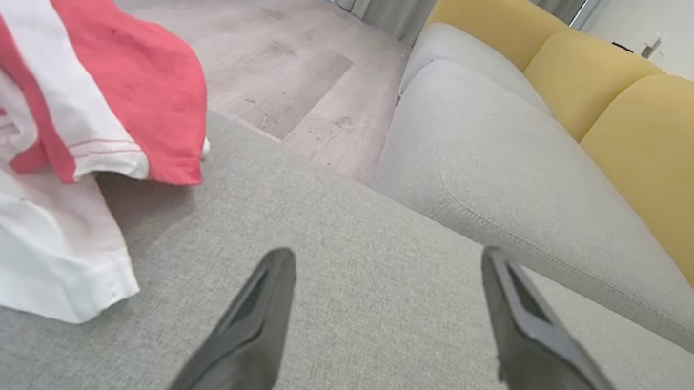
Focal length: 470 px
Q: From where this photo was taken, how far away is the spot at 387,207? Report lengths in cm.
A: 42
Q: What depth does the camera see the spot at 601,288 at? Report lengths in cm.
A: 64
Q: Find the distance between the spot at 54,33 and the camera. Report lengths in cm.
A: 24
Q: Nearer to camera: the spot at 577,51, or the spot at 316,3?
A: spot at 577,51
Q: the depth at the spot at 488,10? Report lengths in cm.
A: 265
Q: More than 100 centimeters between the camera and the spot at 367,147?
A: Yes
